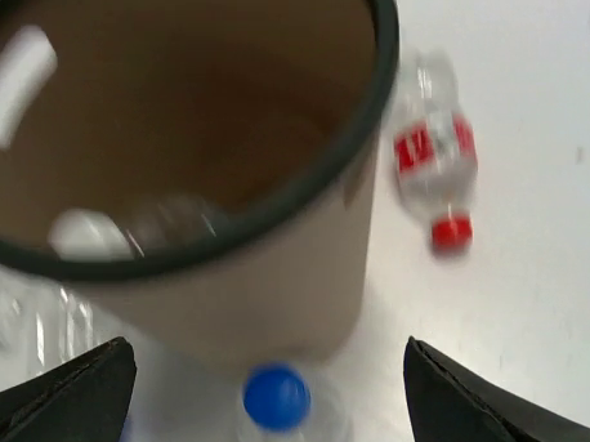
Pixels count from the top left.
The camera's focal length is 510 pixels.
A person stands across from the camera looking straight at it. To that person, is the blue cap located at 276,394 on the right or left side of the bottle located at 436,159?
Answer:
right
For the red cap located at 450,230 and the blue cap located at 276,394 to be equally far from the camera by moving only the red cap located at 450,230, should the red cap located at 450,230 go away from the camera or toward the camera?
Answer:
toward the camera
If the image's left-right axis were kept as is, which side of the blue cap located at 276,394 would the bottle located at 436,159 be on: right or left?
Answer:
right
If someone wants the gripper to touch the red cap located at 450,230, which way, right or left, should they move it in the camera's view?
Answer:
right
